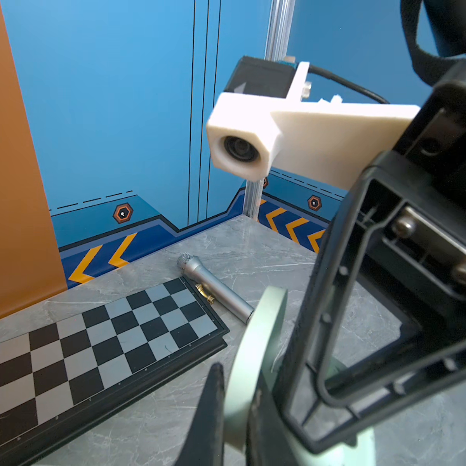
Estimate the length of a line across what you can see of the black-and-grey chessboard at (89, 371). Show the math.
True span ≈ 15.8 cm
Edges: (60, 321), (113, 413)
Span in pixels = sqrt((113 - 60)^2 + (413 - 321)^2) = 106 px
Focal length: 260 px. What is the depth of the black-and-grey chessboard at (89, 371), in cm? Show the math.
Distance from the camera = focal length * true span / span in pixels = 260 * 15.8 / 106 = 38.8 cm
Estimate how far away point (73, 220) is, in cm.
50.9
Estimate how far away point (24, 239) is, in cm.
45.5
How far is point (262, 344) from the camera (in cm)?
8.4
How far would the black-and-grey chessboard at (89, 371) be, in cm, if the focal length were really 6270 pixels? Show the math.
Distance from the camera = focal length * true span / span in pixels = 6270 * 15.8 / 106 = 934.6 cm
